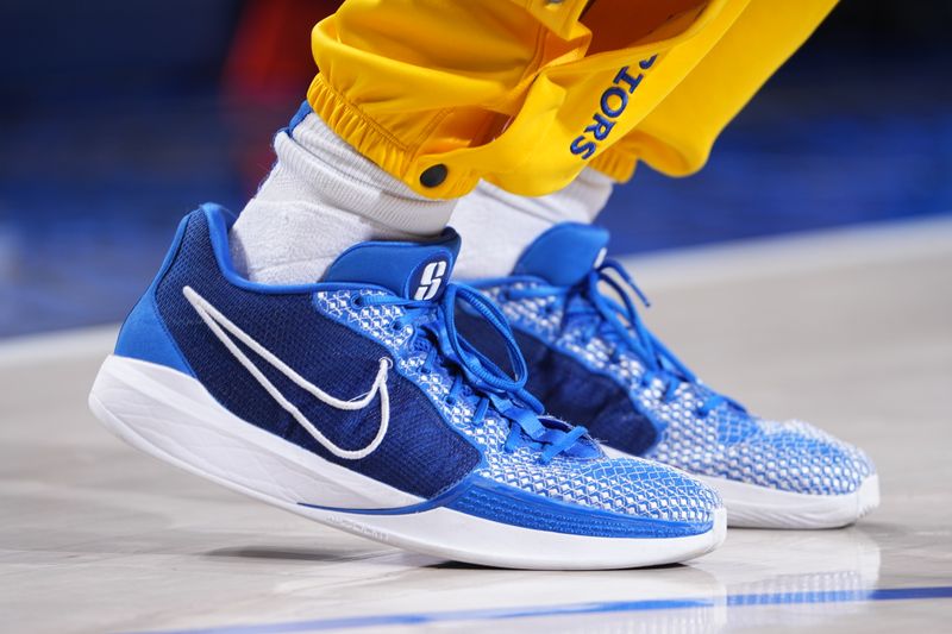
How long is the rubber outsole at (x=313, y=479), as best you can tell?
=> About 12.1 in
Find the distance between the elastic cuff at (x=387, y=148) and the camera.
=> About 43.0 in
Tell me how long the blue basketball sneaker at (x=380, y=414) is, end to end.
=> About 12.0 in
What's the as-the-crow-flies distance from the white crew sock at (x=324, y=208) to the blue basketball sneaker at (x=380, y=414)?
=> About 4.0 in
